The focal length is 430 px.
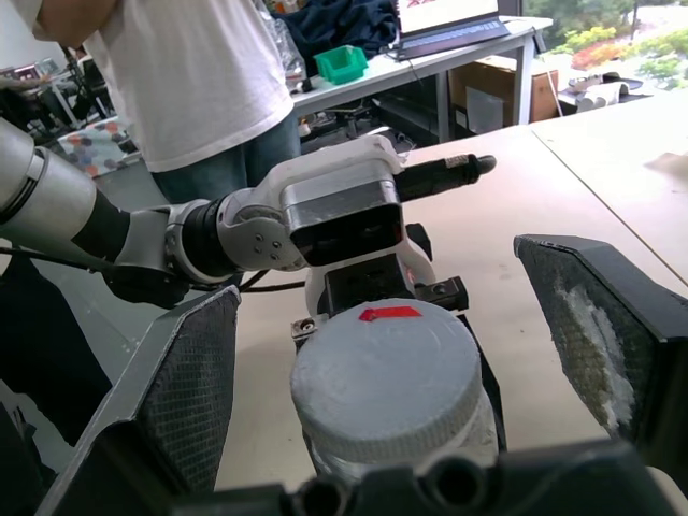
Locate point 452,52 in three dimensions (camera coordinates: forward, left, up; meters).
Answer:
(1.124, -0.302, 0.545)

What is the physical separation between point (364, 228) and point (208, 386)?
97mm

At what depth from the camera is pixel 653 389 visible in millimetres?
60

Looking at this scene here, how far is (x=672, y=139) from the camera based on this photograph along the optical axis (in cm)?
52.2

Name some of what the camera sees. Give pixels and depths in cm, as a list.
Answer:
- lid (387,381): 8.7 cm

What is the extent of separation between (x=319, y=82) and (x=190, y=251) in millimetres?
1046

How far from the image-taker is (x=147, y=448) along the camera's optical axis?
6.3 cm

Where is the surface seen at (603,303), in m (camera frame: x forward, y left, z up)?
(0.069, -0.043, -0.008)

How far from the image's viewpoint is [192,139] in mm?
888

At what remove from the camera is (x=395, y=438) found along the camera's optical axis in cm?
7.8

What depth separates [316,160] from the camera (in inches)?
7.14

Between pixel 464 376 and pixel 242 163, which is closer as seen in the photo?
pixel 464 376

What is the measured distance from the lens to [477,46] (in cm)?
111.9

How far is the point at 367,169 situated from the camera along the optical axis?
0.532 feet

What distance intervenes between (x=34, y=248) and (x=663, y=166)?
23.75 inches

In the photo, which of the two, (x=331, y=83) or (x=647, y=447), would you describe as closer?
(x=647, y=447)

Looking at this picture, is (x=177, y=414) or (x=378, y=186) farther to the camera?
(x=378, y=186)

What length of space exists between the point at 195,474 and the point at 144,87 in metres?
0.95
